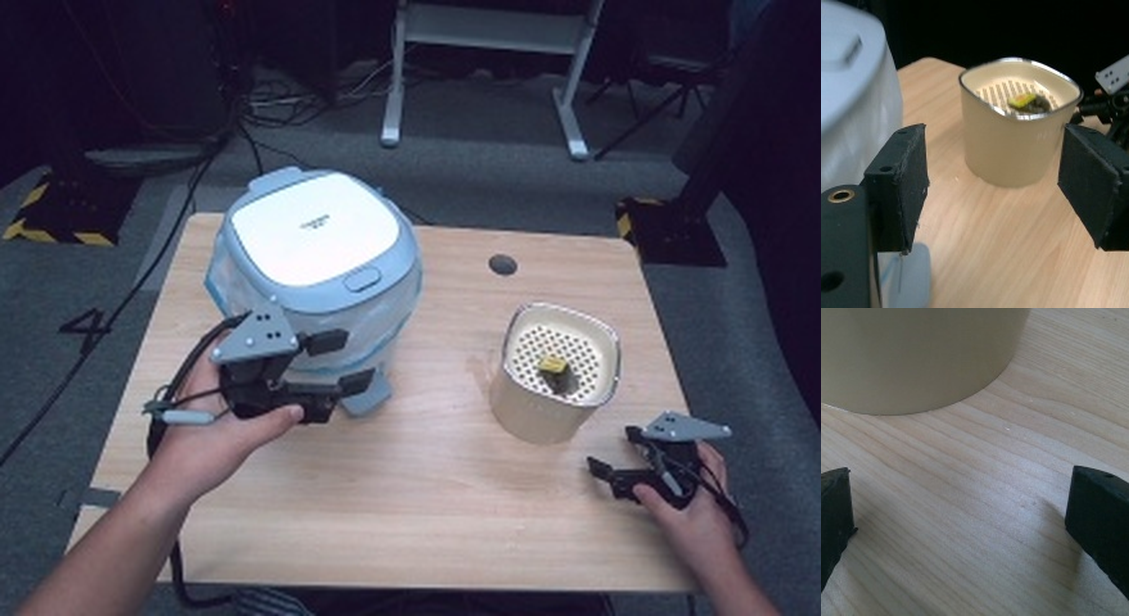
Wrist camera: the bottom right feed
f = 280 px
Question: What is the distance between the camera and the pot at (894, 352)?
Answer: 95 millimetres

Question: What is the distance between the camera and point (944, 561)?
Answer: 95 millimetres

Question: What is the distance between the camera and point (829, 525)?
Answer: 65 millimetres

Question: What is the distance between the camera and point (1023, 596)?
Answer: 93 millimetres

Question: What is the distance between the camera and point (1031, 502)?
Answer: 110 millimetres

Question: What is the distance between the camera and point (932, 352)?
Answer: 100 millimetres

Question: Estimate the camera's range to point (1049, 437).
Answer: 126 millimetres

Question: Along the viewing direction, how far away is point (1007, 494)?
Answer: 110 millimetres

